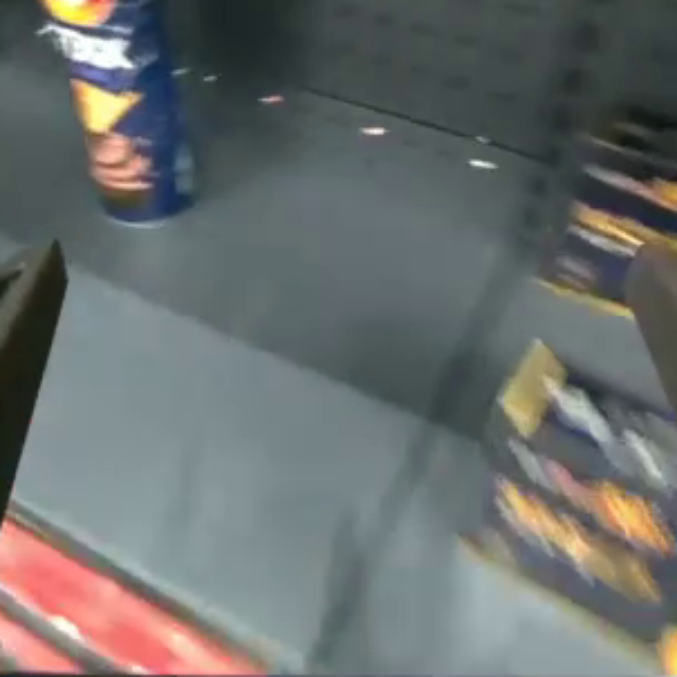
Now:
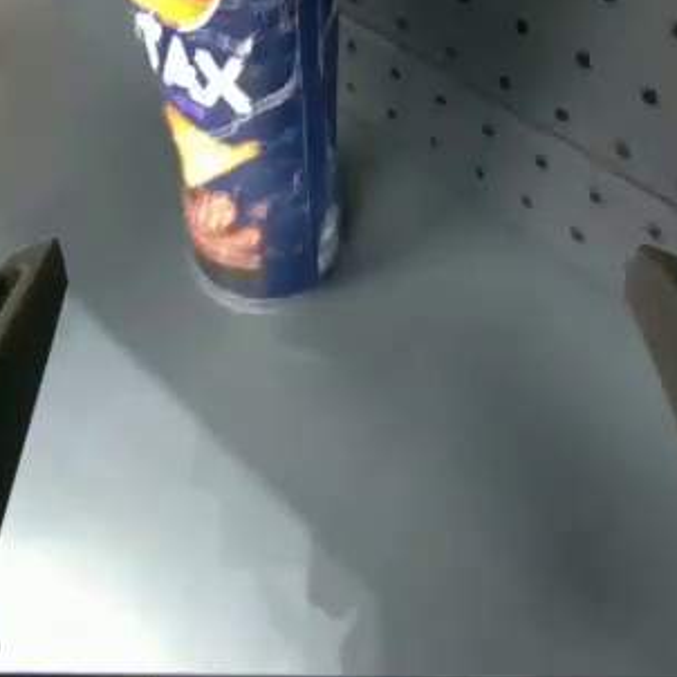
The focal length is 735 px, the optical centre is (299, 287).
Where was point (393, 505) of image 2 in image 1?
[261, 315]
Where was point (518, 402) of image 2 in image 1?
[330, 250]
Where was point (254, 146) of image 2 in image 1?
[137, 93]
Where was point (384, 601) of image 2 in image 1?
[264, 363]
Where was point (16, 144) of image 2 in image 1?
out of view
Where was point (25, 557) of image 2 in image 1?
hidden
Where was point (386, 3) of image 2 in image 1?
[197, 33]
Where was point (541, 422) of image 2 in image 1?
[345, 257]
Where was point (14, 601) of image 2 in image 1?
hidden
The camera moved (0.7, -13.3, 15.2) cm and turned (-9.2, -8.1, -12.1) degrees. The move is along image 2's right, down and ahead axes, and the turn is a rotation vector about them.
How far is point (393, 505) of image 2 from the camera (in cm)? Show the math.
Match in image 1: (261, 315)
Lens distortion: small
With the camera's turn undone = (261, 315) rotated by (9.2, 8.1, 12.1) degrees = (372, 199)
Disparity in y = 199 − 505 = -306 px
Pixels from centre = 199 − 287 = -88 px
Depth = (focal length × move down − pixels from centre × move ahead) ÷ disparity = (735 × (-13.3) − (-88) × 15.2) ÷ (-306) = (-9775.5 − (-1337.6)) ÷ (-306) = -8437.9 ÷ (-306) = 27.6 cm
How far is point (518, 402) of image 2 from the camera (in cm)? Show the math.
Match in image 1: (330, 250)
Lens distortion: small
With the camera's turn undone = (330, 250) rotated by (9.2, 8.1, 12.1) degrees = (457, 148)
Disparity in y = 148 − 402 = -254 px
Pixels from centre = 148 − 287 = -139 px
Depth = (focal length × move down − pixels from centre × move ahead) ÷ disparity = (735 × (-13.3) − (-139) × 15.2) ÷ (-254) = (-9775.5 − (-2112.8)) ÷ (-254) = -7662.7 ÷ (-254) = 30.2 cm
